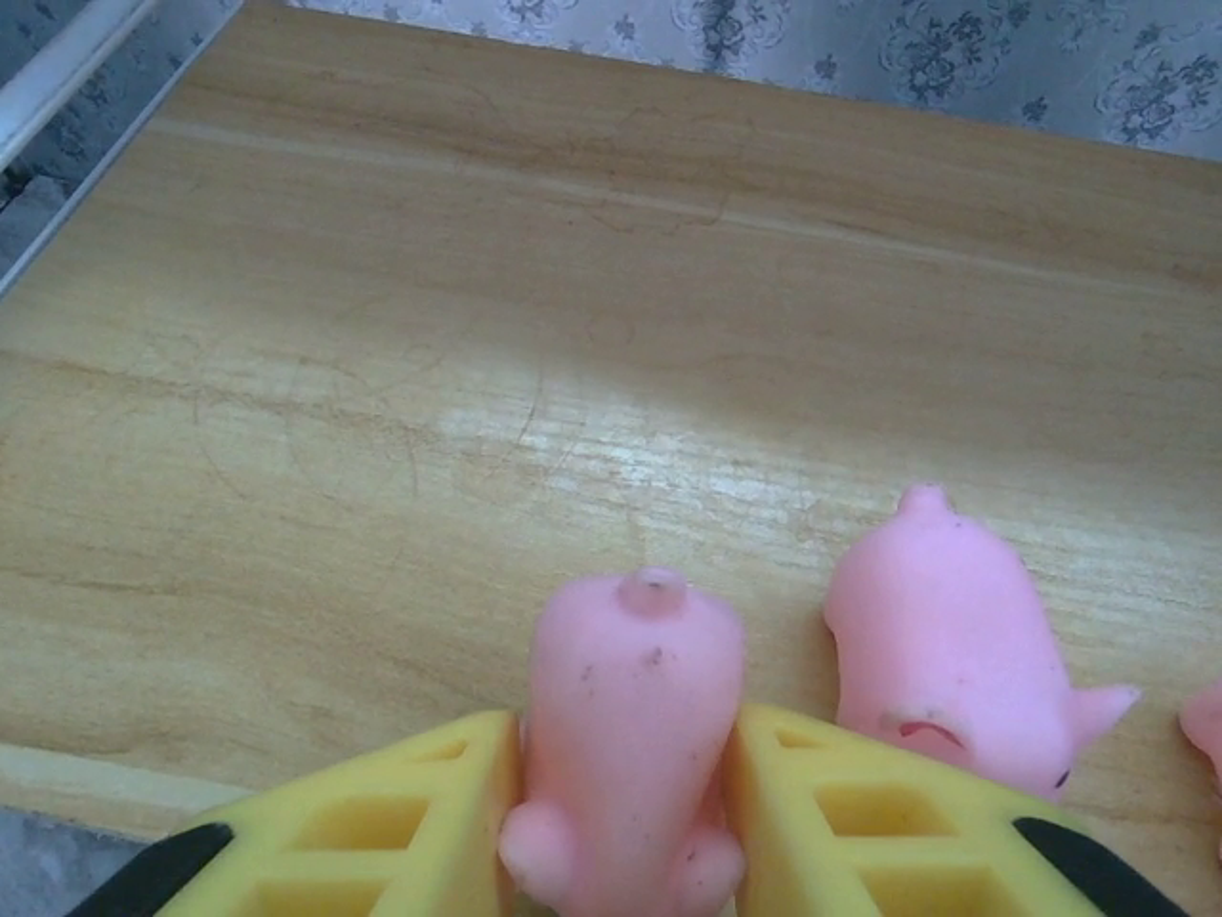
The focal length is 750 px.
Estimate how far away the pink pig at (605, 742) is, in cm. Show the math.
Real span ≈ 2.3 cm
Endpoints: (524, 742), (724, 742)
Apparent span = 724 - 524 = 200 px
Distance from the camera = focal length · real span / apparent span = 750 · 2.3 / 200 = 8.6 cm
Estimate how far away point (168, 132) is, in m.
0.176
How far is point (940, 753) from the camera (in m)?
0.093
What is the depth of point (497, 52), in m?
0.199
